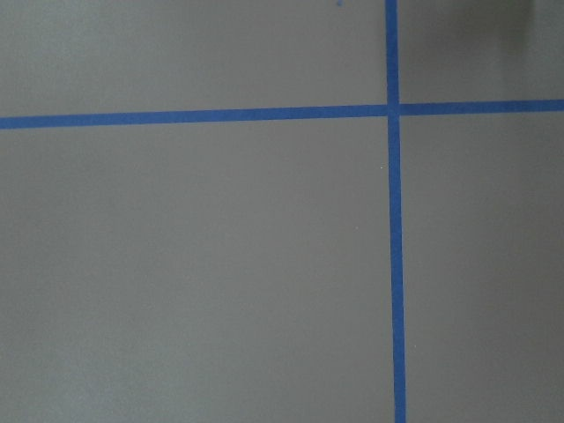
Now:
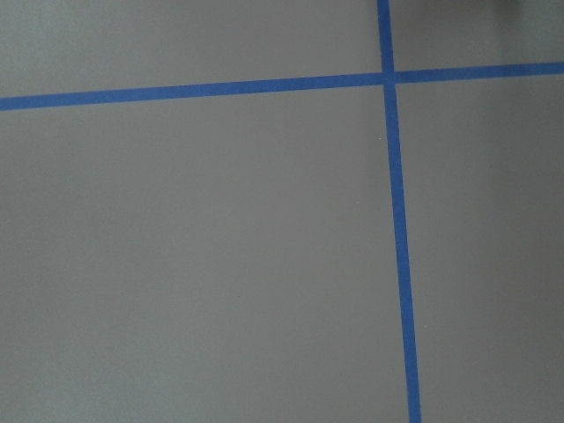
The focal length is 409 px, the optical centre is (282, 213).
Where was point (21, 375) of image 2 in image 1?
[44, 368]
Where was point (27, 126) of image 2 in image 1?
[55, 143]
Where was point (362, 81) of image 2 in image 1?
[368, 112]
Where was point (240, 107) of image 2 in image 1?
[251, 132]
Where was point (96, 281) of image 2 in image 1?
[113, 287]
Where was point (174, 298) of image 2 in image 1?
[183, 306]
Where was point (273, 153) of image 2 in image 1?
[280, 177]
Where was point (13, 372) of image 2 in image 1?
[37, 365]
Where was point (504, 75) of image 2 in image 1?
[506, 111]
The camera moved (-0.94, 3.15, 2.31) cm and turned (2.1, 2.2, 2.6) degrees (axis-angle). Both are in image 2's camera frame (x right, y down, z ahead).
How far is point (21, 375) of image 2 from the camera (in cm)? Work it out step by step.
Same point in image 1: (44, 368)
Lens distortion: small
With the camera's turn undone = (44, 368) rotated by (-2.1, -2.2, -2.6) degrees = (27, 401)
Shift in y = 401 − 375 = 26 px
Pixels from centre = 401 − 213 = 188 px
Depth = (focal length × move down − pixels from centre × move ahead) / shift = (409 × 3.15 − 188 × 2.31) / 26 = (1288.35 − 434.28) / 26 = 854.07 / 26 = 32.8 cm
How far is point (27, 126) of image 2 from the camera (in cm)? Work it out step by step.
Same point in image 1: (55, 143)
Lens distortion: small
With the camera's turn undone = (55, 143) rotated by (-2.1, -2.2, -2.6) degrees = (33, 168)
Shift in y = 168 − 126 = 42 px
Pixels from centre = 168 − 213 = -45 px
Depth = (focal length × move down − pixels from centre × move ahead) / shift = (409 × 3.15 − (-45) × 2.31) / 42 = (1288.35 − (-103.95)) / 42 = 1392.3 / 42 = 33.1 cm
